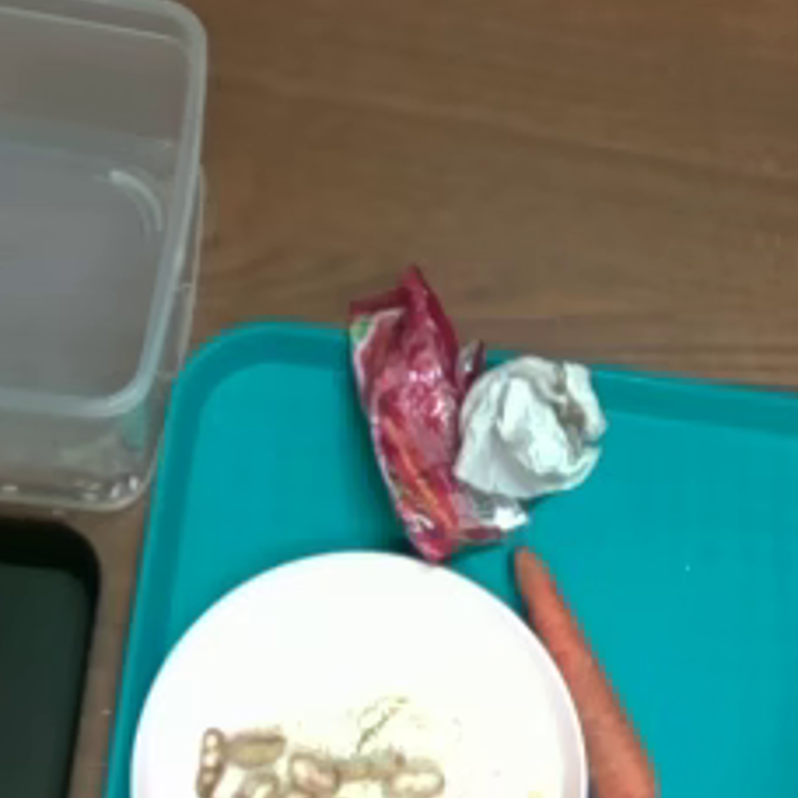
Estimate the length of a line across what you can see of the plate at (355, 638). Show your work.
Actual size ≈ 18.6 cm
Edges: (134, 784), (586, 784)
Size in the image = 586 - 134 = 452 px
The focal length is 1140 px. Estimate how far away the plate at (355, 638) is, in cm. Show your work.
Distance = focal length * actual size / size in the image = 1140 * 18.6 / 452 = 46.9 cm
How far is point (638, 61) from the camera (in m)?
0.62
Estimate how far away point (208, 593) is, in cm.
49.8
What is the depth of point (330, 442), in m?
0.53
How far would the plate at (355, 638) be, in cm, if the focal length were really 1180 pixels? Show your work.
Distance = focal length * actual size / size in the image = 1180 * 18.6 / 452 = 48.6 cm
